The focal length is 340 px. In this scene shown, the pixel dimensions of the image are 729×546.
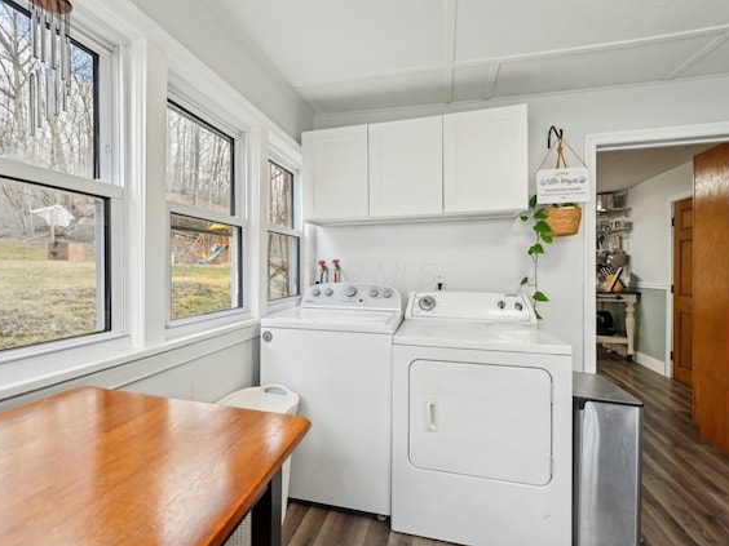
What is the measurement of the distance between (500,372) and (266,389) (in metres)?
1.14

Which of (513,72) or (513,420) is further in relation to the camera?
(513,72)

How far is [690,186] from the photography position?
3619 mm

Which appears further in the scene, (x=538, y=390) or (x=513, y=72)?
(x=513, y=72)

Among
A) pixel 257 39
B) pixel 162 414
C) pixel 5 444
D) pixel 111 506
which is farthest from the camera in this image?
pixel 257 39

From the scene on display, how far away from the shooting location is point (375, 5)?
1.54 meters

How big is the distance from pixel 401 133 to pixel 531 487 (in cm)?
200

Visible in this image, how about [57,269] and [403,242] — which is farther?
[403,242]

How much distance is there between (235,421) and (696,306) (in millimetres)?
3448

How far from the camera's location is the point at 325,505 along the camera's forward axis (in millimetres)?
1783

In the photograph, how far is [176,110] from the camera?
1.51 metres

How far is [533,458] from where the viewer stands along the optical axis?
58.5 inches

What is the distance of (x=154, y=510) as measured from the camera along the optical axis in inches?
18.9

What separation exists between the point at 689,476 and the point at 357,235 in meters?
2.55

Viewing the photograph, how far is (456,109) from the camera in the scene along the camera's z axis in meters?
2.47

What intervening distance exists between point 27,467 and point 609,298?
549cm

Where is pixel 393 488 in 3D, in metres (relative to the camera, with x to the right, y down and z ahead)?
(0.14, 1.03, 1.63)

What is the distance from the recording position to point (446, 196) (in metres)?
2.15

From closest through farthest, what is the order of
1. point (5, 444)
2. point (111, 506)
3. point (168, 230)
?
1. point (111, 506)
2. point (5, 444)
3. point (168, 230)

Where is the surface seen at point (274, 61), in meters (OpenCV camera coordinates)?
(-0.52, -1.22, 1.96)

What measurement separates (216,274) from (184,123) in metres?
0.73

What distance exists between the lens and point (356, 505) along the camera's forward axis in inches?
67.0

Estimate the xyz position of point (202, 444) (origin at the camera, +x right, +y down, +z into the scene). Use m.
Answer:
(-0.32, 0.34, 0.67)
